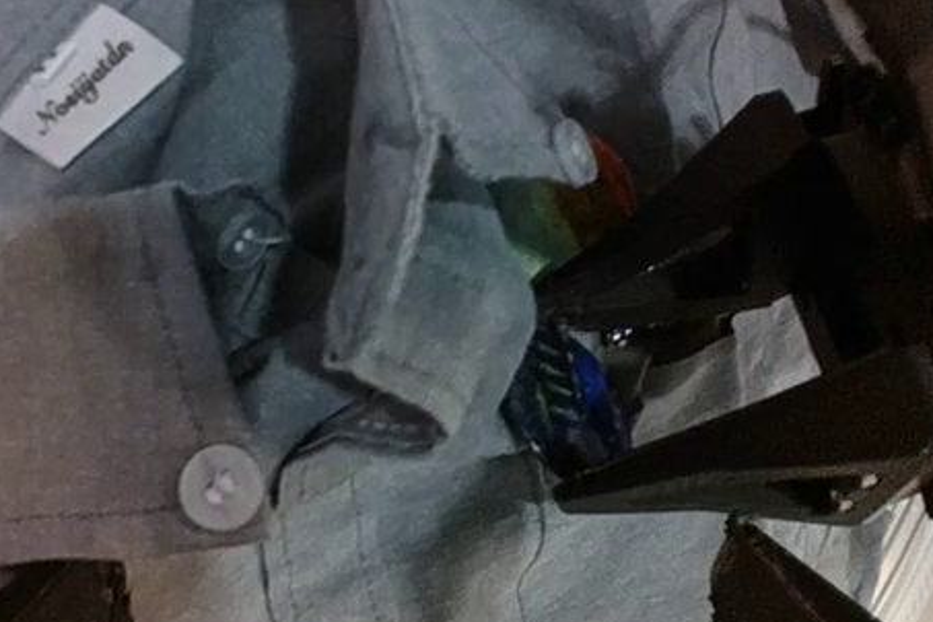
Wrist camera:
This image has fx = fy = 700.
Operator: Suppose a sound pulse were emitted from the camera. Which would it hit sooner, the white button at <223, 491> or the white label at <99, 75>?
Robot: The white button
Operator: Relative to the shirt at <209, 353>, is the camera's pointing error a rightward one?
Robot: Yes
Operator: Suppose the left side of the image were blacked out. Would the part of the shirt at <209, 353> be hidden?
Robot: Yes
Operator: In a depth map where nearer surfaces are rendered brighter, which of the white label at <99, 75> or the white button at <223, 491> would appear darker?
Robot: The white label
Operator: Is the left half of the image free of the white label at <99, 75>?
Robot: No
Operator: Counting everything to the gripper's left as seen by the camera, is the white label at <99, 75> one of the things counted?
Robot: Yes
